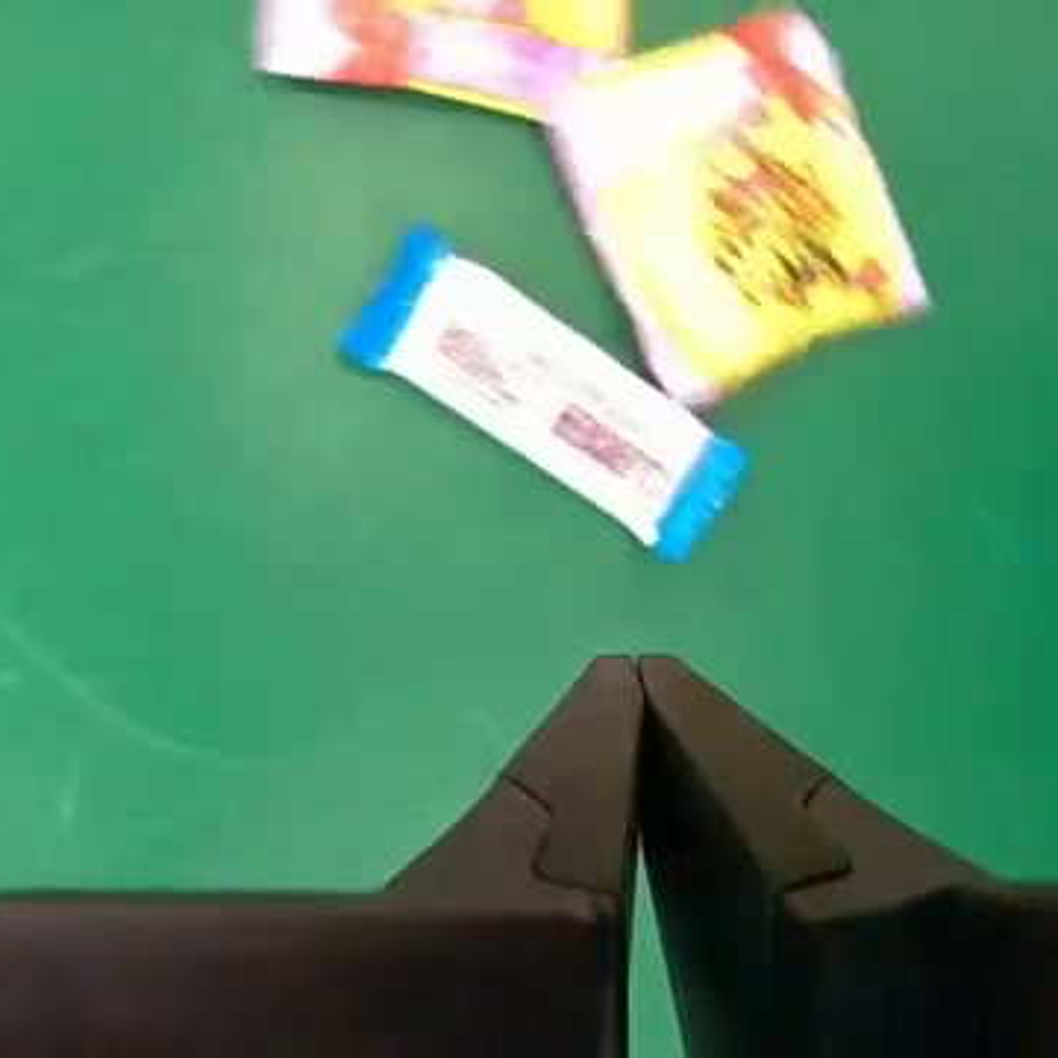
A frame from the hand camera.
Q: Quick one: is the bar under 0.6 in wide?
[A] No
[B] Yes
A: A
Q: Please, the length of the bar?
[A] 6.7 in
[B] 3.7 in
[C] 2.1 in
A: B
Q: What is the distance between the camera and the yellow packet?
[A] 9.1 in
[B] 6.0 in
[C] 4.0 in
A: A
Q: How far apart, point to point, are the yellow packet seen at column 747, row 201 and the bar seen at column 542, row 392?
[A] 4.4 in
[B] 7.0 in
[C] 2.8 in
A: C
